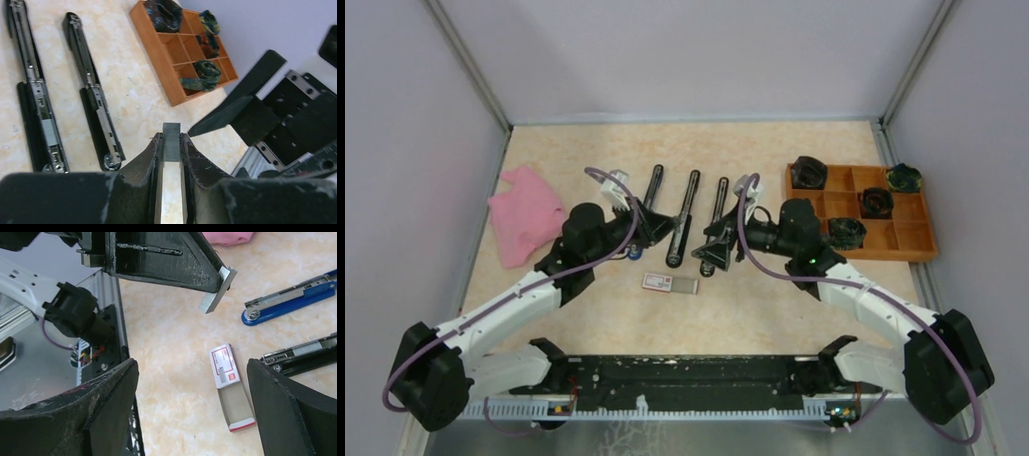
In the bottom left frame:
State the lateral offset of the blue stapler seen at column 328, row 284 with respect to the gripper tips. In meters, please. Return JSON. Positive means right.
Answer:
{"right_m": 0.202}
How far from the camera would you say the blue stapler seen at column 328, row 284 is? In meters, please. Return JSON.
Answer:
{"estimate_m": 0.346}
